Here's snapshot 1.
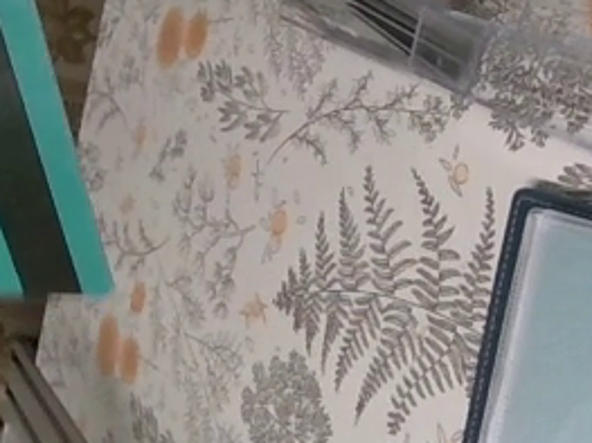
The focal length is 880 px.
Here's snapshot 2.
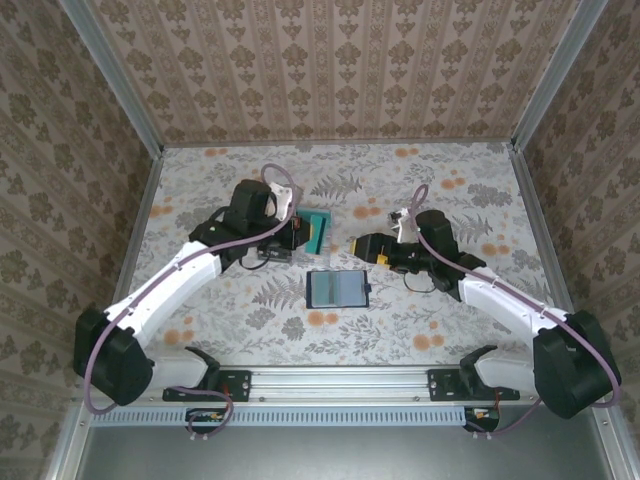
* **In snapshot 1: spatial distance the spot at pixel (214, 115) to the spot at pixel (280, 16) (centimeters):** 8
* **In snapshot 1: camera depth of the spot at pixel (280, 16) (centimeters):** 44
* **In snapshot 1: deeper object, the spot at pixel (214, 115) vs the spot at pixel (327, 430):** spot at pixel (214, 115)
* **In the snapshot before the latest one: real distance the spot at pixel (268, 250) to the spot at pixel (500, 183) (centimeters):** 15
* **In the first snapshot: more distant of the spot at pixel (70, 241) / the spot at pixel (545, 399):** spot at pixel (545, 399)
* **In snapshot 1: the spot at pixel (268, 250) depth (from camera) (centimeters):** 42
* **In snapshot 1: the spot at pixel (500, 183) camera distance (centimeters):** 29
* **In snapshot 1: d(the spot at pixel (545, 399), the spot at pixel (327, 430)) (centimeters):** 13
